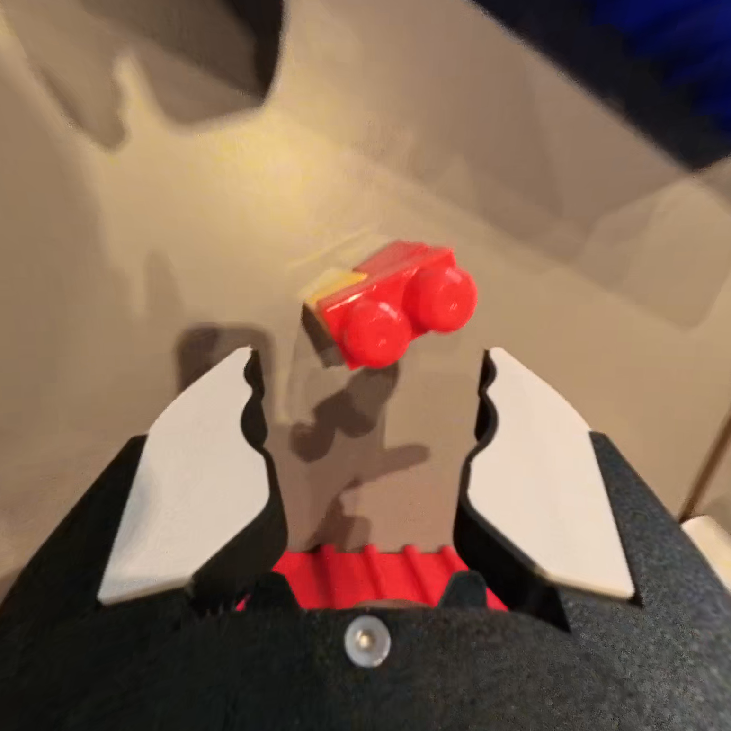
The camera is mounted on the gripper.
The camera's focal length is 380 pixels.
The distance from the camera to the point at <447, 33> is 19.7 cm.
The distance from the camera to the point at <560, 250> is 24.9 cm.
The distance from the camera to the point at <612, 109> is 23.1 cm.
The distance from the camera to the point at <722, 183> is 26.6 cm.
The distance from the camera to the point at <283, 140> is 19.2 cm.
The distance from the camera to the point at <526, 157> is 22.6 cm.
